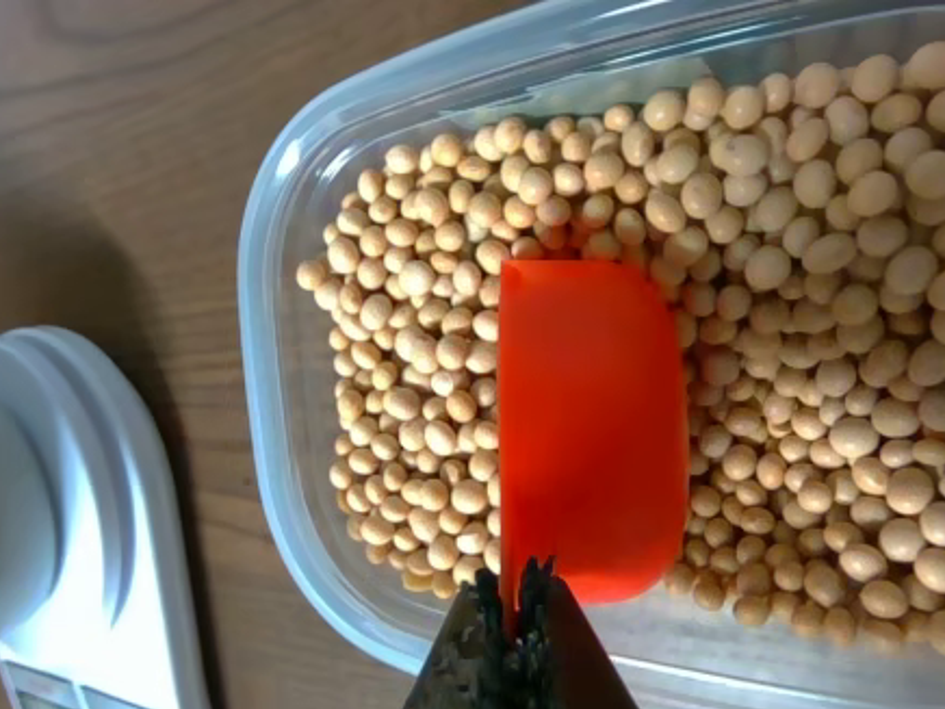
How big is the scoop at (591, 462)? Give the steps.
Real size: about 5.5 cm
Edge pixels: (591, 263), (591, 601)
Size in the image = 601 - 263 = 338 px
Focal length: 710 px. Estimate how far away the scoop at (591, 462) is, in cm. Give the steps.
Depth = focal length * real size / size in the image = 710 * 5.5 / 338 = 11.6 cm
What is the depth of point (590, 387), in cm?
10.8
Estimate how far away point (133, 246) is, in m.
0.289
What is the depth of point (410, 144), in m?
0.136
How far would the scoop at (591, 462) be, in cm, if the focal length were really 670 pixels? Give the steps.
Depth = focal length * real size / size in the image = 670 * 5.5 / 338 = 10.9 cm
